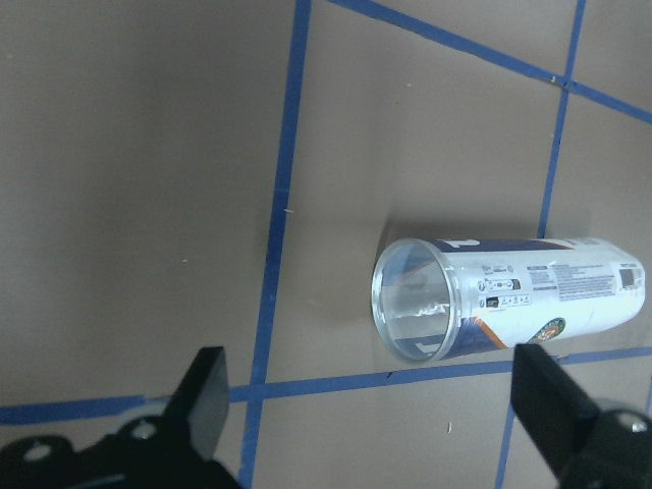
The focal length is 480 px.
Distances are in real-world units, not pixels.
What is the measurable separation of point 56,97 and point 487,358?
34.5 centimetres

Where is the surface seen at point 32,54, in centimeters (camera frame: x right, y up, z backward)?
(-13.6, 8.4, -21.3)

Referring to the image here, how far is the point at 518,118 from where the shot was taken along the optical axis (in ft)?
1.22

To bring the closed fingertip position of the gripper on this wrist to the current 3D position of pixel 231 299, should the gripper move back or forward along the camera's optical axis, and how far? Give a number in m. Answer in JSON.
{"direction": "forward", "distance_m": 0.114}

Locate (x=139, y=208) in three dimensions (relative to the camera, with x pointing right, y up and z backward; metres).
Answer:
(-0.099, 0.018, -0.243)

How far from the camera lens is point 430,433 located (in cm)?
36.8

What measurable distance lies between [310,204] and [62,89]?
140mm

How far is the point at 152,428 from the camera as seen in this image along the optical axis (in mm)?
101

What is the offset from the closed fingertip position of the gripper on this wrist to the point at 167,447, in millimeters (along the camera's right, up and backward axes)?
(-45, -2, 64)

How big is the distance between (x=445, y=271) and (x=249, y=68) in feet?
0.51

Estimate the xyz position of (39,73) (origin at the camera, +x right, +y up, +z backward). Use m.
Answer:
(-0.134, 0.076, -0.215)

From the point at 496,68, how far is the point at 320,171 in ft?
0.54

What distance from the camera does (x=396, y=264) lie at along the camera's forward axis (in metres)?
0.31

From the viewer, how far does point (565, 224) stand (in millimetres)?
419

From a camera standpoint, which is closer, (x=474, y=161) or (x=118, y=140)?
(x=118, y=140)

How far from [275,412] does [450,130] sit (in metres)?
0.22

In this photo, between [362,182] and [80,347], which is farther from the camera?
[362,182]

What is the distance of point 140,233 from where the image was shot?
0.802 ft

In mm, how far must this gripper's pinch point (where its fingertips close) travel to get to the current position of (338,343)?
158

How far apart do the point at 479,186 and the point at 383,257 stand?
102 mm

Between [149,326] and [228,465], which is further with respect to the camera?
[228,465]

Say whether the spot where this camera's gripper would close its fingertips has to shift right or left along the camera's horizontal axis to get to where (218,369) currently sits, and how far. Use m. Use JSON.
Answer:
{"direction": "left", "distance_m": 0.044}

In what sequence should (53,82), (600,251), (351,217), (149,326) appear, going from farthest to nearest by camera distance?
(600,251) > (351,217) > (149,326) > (53,82)

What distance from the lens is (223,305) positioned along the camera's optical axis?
0.27m

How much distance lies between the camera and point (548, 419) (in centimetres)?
11.9

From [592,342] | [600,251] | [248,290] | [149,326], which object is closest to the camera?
[149,326]

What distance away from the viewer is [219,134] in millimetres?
258
